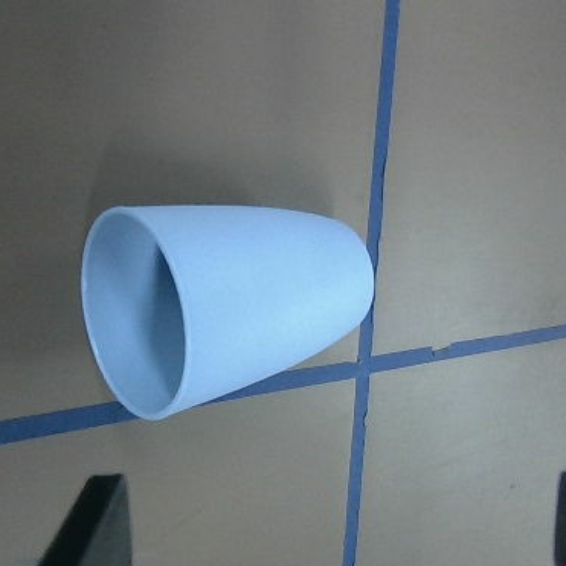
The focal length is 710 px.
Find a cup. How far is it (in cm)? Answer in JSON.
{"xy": [208, 298], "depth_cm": 24.0}
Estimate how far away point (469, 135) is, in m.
0.41
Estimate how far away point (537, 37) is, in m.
0.42
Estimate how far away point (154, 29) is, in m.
0.28
